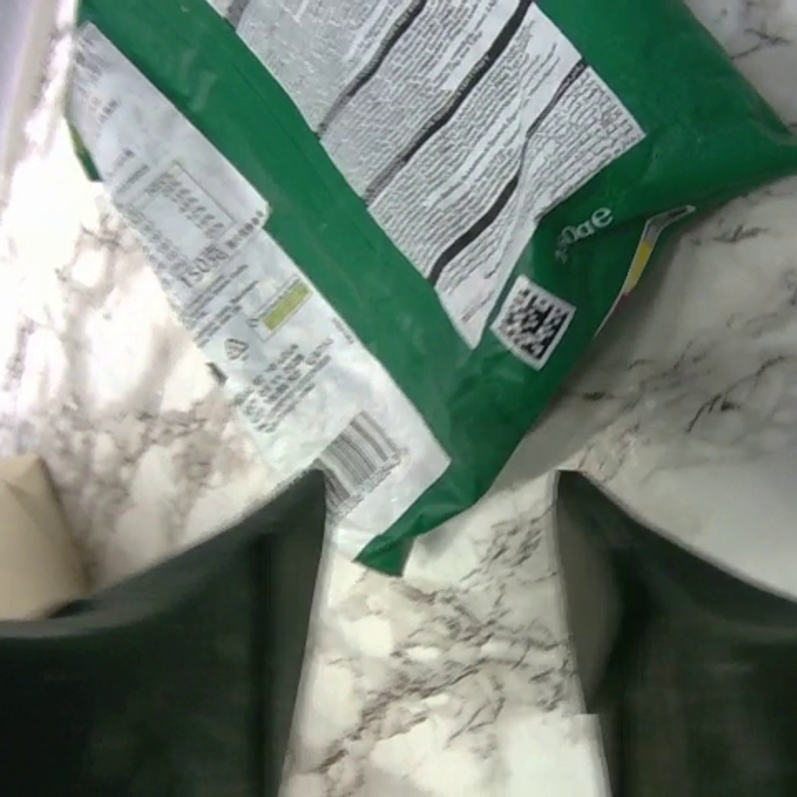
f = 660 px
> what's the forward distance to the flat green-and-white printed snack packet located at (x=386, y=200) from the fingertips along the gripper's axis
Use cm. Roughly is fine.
~7 centimetres
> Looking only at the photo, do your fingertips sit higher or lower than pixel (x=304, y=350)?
Lower
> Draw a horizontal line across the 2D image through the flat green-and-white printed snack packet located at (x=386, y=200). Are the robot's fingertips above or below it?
Below
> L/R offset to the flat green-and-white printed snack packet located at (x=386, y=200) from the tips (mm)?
Left: 15 millimetres
